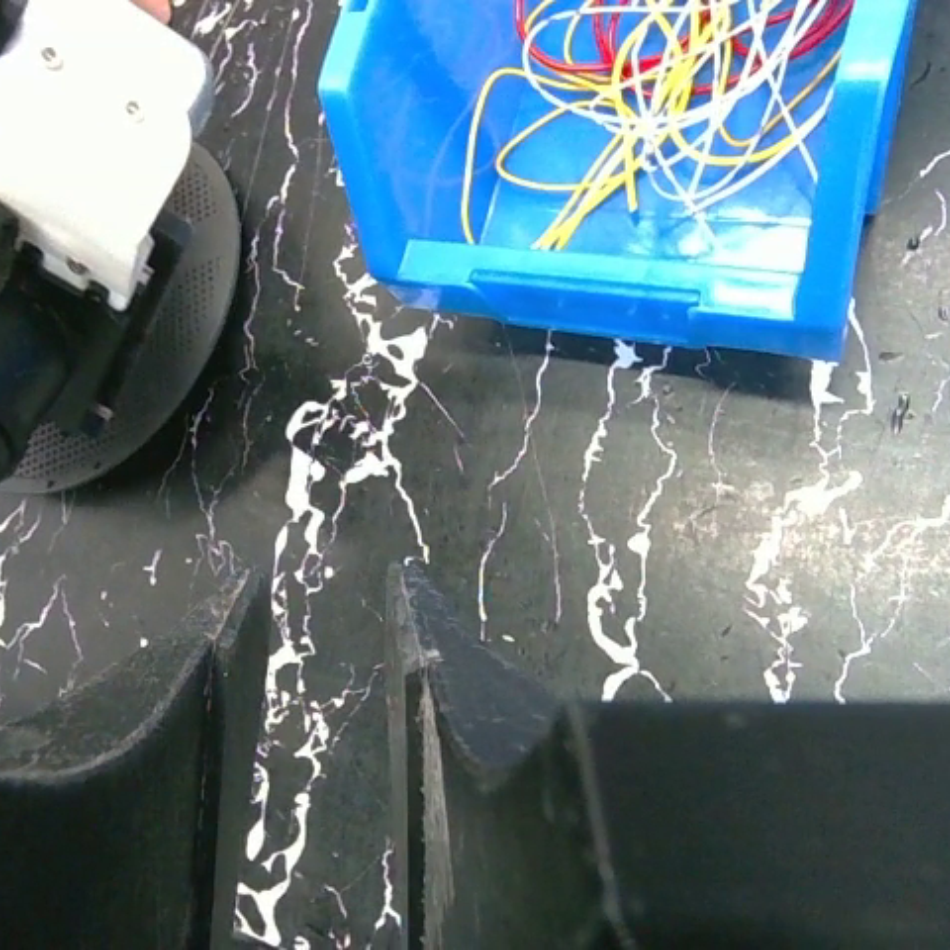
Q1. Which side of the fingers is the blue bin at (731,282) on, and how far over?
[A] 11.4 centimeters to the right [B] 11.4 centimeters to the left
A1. [A] 11.4 centimeters to the right

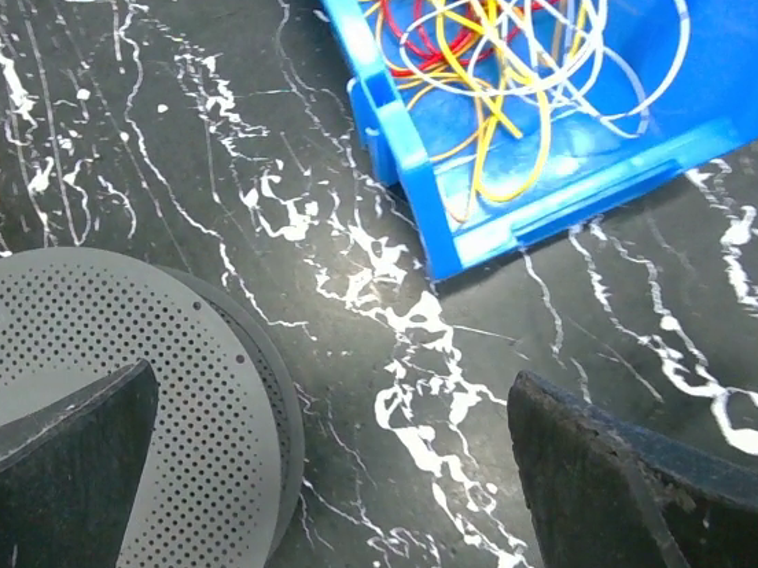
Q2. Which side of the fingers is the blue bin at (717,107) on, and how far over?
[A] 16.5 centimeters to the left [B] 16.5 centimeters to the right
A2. [B] 16.5 centimeters to the right

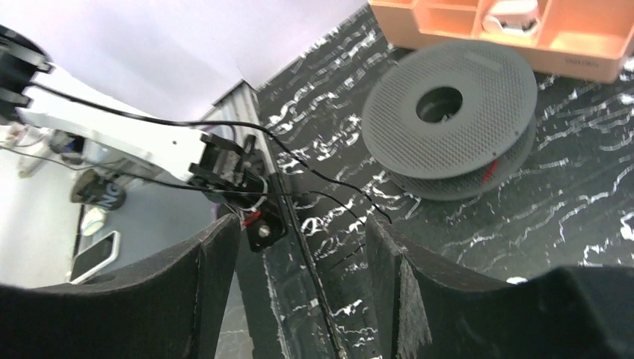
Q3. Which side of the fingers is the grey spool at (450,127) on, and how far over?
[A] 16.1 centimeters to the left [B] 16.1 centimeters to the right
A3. [B] 16.1 centimeters to the right

